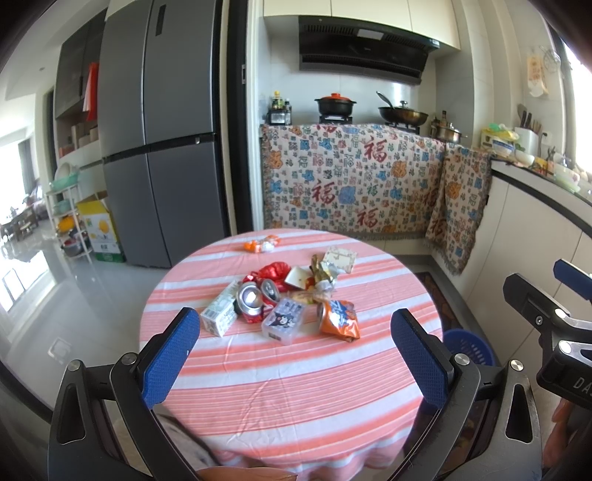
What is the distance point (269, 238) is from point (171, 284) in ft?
0.904

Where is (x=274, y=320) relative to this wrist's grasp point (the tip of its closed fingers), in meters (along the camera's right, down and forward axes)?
(-0.030, 0.088, 0.217)

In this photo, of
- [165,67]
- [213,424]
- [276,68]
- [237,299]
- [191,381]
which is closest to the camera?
[213,424]

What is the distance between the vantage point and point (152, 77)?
2.242 ft

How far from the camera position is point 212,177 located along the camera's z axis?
93.8cm

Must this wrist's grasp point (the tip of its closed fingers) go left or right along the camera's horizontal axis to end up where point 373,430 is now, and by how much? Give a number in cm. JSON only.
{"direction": "right", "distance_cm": 10.3}

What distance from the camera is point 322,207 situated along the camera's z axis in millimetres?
1052

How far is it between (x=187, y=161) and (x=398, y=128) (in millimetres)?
1140

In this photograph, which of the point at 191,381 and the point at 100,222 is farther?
the point at 100,222

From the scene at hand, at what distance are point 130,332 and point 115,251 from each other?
2.201ft

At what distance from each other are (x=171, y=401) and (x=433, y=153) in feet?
4.130

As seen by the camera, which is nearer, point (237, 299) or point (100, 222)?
point (237, 299)

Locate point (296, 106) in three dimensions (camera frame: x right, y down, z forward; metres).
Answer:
(0.021, -0.902, 1.304)

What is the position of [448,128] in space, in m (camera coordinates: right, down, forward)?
(0.796, -0.590, 0.853)

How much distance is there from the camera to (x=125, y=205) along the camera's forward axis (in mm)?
993

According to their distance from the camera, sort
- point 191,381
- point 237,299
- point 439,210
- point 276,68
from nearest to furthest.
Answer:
point 191,381, point 237,299, point 439,210, point 276,68

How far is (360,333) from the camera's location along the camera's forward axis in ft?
1.171

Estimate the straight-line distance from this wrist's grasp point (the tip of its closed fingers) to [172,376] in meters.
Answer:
0.079

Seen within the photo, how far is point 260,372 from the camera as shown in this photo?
0.291m

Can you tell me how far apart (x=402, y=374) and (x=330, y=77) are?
5.254ft

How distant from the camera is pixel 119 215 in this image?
1.023 m

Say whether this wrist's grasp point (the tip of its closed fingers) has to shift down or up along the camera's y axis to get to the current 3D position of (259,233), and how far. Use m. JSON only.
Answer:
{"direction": "up", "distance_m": 0.066}

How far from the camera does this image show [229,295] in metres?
0.377

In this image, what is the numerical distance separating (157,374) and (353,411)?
275 millimetres

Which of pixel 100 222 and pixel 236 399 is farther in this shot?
pixel 100 222

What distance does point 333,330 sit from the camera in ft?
1.088

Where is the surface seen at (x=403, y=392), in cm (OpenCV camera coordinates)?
(15.9, 21.6, 24.8)
